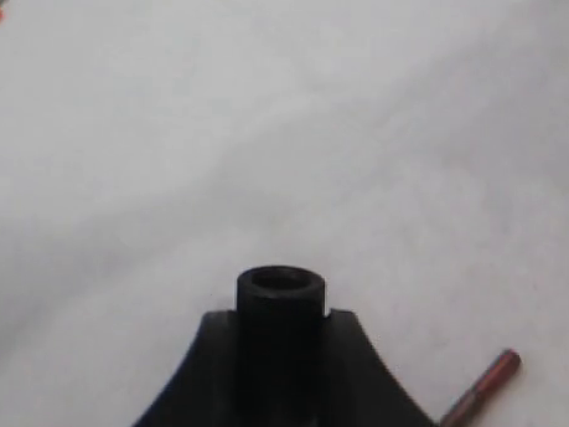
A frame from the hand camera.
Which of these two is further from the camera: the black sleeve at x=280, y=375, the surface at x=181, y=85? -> The surface at x=181, y=85
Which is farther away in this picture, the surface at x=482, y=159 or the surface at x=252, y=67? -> The surface at x=252, y=67
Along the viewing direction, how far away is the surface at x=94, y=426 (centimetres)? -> 36.4cm
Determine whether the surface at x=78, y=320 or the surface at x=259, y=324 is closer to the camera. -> The surface at x=259, y=324
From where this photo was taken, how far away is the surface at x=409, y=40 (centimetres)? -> 42.1cm
